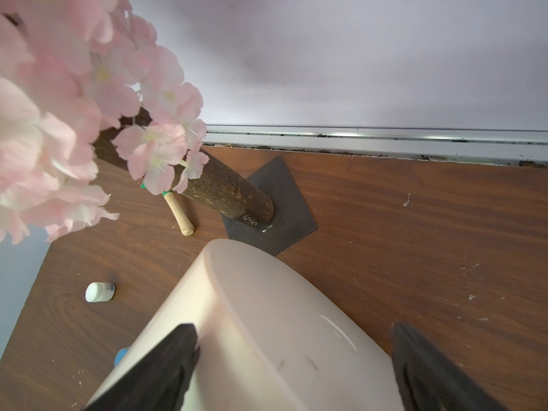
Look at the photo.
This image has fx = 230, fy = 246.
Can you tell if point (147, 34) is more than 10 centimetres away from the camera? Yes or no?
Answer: Yes
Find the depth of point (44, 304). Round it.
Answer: 55 centimetres
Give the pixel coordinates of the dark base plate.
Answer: (293, 212)
